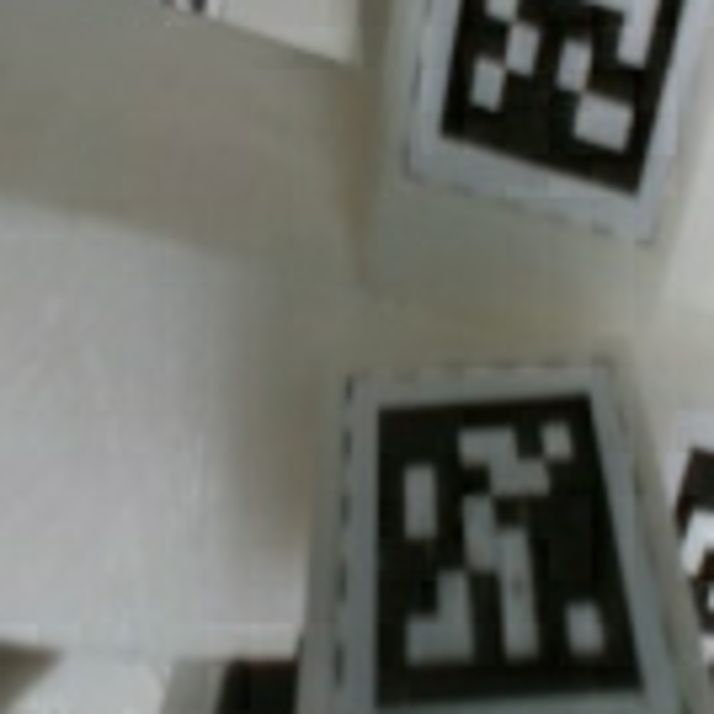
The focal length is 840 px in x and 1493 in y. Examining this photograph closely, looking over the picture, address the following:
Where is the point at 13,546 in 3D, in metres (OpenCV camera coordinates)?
(-0.034, 0.010, 0.088)

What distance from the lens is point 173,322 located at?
0.268 feet

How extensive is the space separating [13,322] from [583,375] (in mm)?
53

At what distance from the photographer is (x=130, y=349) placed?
0.270 feet

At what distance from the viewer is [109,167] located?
0.082 m

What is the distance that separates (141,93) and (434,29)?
1.28 inches

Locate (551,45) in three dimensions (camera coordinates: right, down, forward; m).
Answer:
(0.019, -0.017, 0.081)

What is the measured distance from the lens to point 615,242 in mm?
86

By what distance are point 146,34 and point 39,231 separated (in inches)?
0.81

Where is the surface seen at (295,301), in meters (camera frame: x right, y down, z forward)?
(-0.006, -0.003, 0.081)

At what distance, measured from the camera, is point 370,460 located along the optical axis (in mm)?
74

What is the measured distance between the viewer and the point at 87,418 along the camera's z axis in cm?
8.4

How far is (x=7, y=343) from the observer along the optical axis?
0.082m

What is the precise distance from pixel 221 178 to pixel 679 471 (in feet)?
0.177

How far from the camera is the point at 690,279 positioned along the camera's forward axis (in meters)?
0.088

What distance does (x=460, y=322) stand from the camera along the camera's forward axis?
3.24 inches

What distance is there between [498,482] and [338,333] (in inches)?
0.74
